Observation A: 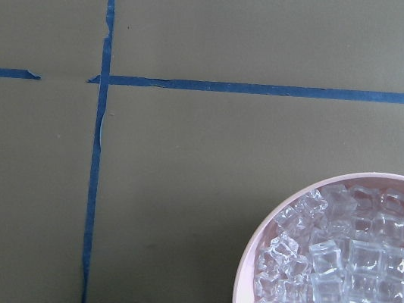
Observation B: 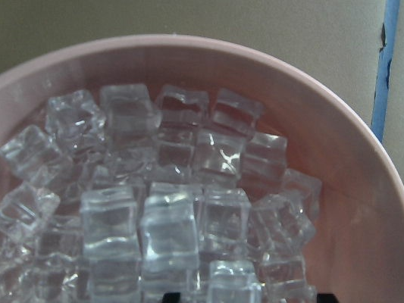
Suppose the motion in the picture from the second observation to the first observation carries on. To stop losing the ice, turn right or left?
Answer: Right
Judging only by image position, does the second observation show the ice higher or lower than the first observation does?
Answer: Higher
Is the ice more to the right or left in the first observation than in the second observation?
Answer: Right
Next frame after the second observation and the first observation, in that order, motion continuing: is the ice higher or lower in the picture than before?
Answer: Lower
